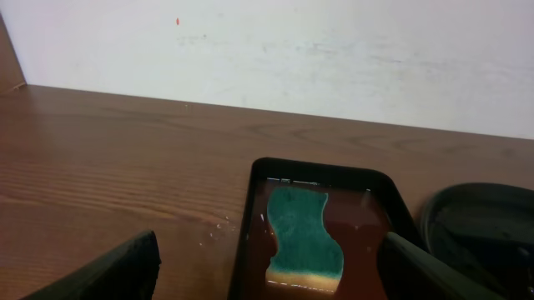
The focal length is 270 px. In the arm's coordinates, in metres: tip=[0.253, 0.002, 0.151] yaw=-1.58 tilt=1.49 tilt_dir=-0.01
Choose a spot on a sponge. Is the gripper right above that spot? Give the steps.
Sponge: at (306, 262)
Going straight down, the gripper lands: below the picture
Offset right in the picture ≈ 0.050 m
Offset up in the picture ≈ 0.096 m
Picture right, in the arm's axes = (cos(yaw), sin(yaw)) = (cos(-1.58), sin(-1.58)) = (-0.009, -1.000)
Picture up, in the arm's axes = (-sin(yaw), cos(yaw)) = (1.000, -0.009)
Move = offset right × picture right + offset up × picture up = 0.050 × (-0.009, -1.000) + 0.096 × (1.000, -0.009) = (0.096, -0.051) m
Goal = tip + move = (0.253, 0.002) + (0.096, -0.051) = (0.349, -0.049) m
Distance to move = √(0.096² + (-0.051)²) = 0.109 m
Lined up (within 0.02 m)? 0.109 ≥ 0.02, so no
